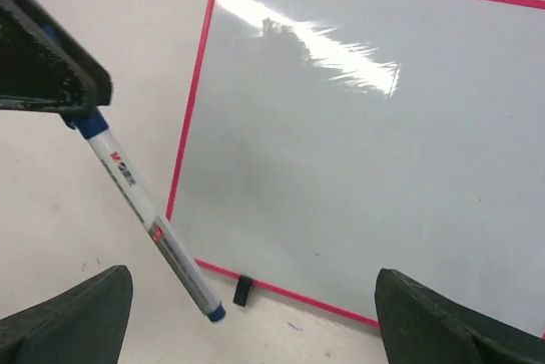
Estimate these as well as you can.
To move the whiteboard at x=416, y=117 to the centre of the picture, should it be slid left or right?
Left
If the camera pans right, does the whiteboard at x=416, y=117 leave the frame earlier or later than whatever is at the centre right now?
Later
